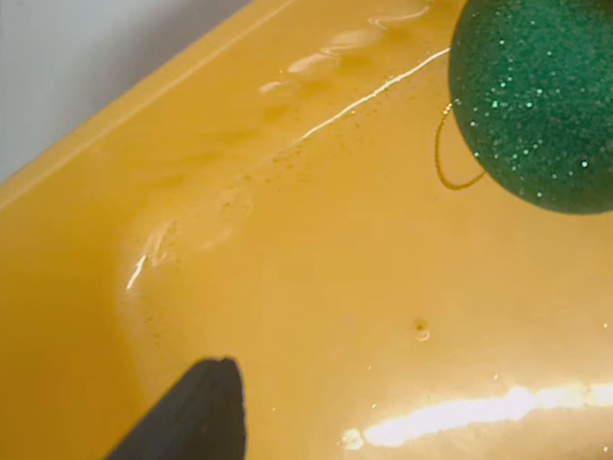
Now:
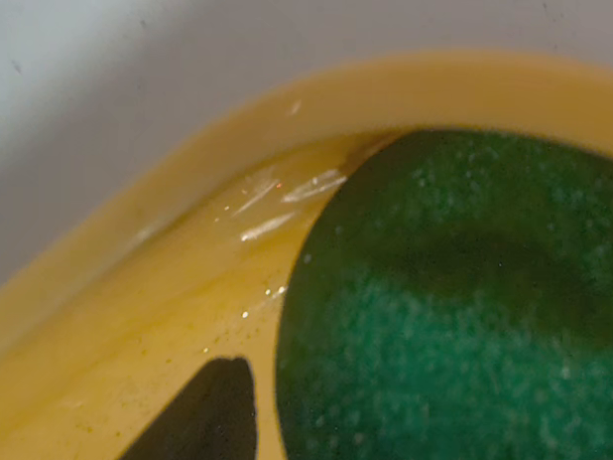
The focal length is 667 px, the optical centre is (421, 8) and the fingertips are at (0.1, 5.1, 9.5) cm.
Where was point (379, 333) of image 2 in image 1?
[530, 13]
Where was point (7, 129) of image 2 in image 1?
out of view
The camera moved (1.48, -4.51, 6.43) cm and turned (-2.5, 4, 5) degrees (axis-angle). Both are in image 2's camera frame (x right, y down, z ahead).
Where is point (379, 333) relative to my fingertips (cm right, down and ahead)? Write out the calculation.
In image 1: (530, 13)
Lens distortion: small
Corrected for the turn = (530, 13) rotated by (2.5, -4, -5) degrees = (482, -23)
Disparity in y = -23 − 333 = -356 px
Pixels from centre = -23 − 8 = -31 px
Depth = (focal length × move down − pixels from centre × move ahead) ÷ disparity = (667 × (-4.51) − (-31) × 6.43) ÷ (-356) = (-3008.17 − (-199.33)) ÷ (-356) = -2808.84 ÷ (-356) = 7.9 cm
Right of the camera ≈ -0.5 cm
Down from the camera ≈ 3.6 cm
Offset = (right, down, depth) − fingertips = (-0.5, 3.6, 7.9) − (0.1, 5.1, 9.5) = (-0.6, -1.5, -1.6) cm
Between the fingers? no
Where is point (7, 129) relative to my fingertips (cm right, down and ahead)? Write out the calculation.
In image 1: out of view, so can't triangulate
Depth ≈ 15.5 cm
Right of the camera ≈ -9.7 cm
Down from the camera ≈ 2.6 cm
Offset = (right, down, depth) − fingertips = (-9.7, 2.6, 15.5) − (0.1, 5.1, 9.5) = (-9.8, -2.5, 6.0) cm
Between the fingers? no
